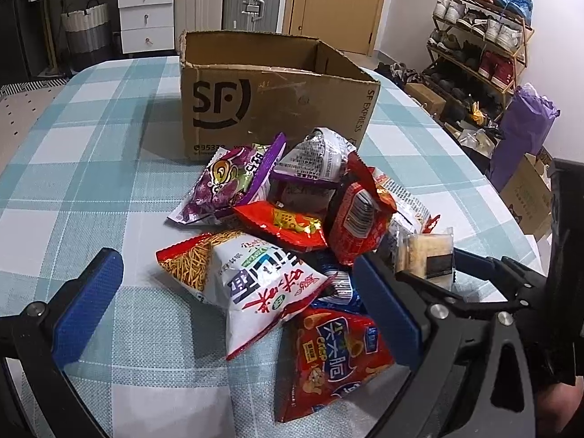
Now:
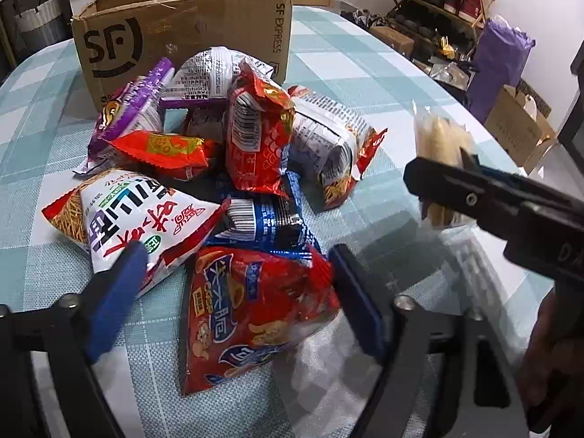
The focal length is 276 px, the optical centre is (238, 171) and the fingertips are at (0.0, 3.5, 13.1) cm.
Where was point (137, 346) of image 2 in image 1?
[240, 385]
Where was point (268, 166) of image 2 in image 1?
[368, 249]
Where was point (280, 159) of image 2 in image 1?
[376, 244]
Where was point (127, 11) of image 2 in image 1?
[242, 72]
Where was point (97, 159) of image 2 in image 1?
[199, 211]
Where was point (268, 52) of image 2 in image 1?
[351, 131]
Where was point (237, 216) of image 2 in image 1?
[339, 285]
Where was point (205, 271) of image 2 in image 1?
[318, 328]
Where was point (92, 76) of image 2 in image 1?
[191, 124]
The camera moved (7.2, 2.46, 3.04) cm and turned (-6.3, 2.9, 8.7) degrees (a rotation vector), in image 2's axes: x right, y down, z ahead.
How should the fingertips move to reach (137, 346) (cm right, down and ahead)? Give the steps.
Match in image 1: (240, 385)
Lens distortion: too large to triangulate
Depth by eye ≈ 12.7 cm
Right of the camera ≈ -5.8 cm
Down from the camera ≈ 10.0 cm
From the fingertips = (right, down, depth) - fingertips = (-5.8, 10.0, 12.7) - (0.0, 3.5, 13.1) = (-5.8, 6.5, -0.4) cm
If I closed now, would that point be between the fingertips? no
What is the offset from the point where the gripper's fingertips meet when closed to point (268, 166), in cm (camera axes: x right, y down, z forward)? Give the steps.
Match in image 1: (368, 249)
Lens distortion: too large to triangulate
Depth by eye ≈ 15.2 cm
Right of the camera = (x - centre x) × depth / focal length = (268 - 238) × 15.2 / 276 = 1.7 cm
Down from the camera = (y - centre y) × depth / focal length = (166 - 171) × 15.2 / 276 = -0.3 cm
From the fingertips = (right, down, depth) - fingertips = (1.7, -0.3, 15.2) - (0.0, 3.5, 13.1) = (1.7, -3.8, 2.1) cm
If I closed now, would that point be between the fingertips? no
